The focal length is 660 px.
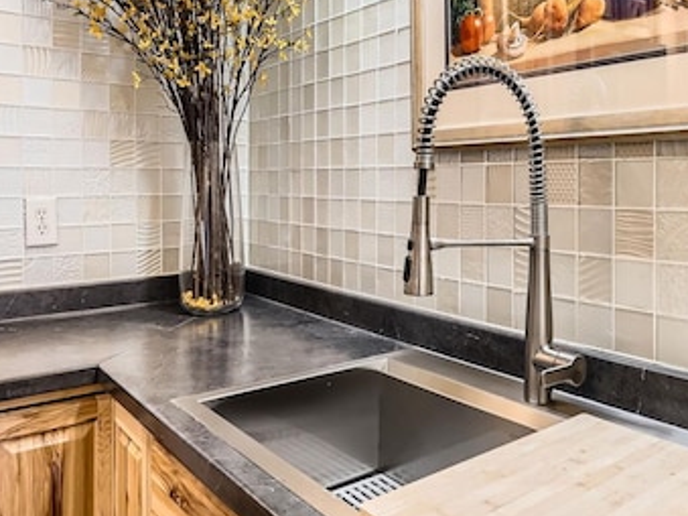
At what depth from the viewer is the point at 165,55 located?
154 centimetres

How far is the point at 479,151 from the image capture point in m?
1.19

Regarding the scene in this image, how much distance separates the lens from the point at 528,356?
0.97 m

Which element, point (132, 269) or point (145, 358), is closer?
point (145, 358)

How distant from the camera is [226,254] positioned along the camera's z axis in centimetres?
167

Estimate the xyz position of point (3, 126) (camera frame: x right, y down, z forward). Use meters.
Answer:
(-0.80, -0.32, 1.66)

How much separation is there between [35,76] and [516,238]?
126 cm

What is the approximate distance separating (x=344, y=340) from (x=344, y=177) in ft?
1.27

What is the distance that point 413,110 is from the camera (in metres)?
1.32

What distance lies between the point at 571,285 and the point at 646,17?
1.37 ft

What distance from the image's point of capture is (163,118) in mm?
1854

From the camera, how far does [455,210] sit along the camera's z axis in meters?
1.25

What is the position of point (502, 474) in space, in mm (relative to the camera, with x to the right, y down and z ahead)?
(173, 230, 719)

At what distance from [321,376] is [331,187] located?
560 millimetres

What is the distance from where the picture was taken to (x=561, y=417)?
92 cm

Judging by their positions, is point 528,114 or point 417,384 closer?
point 528,114

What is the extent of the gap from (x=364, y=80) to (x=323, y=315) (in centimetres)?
57

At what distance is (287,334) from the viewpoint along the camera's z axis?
4.88 feet

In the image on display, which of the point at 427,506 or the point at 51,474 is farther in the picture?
the point at 51,474

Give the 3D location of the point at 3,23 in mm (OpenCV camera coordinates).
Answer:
(-799, -561, 1632)

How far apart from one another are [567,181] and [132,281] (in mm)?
1235

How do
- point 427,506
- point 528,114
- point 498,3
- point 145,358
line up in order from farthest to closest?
point 145,358 → point 498,3 → point 528,114 → point 427,506

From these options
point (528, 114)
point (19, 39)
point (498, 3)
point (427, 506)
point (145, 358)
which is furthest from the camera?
point (19, 39)
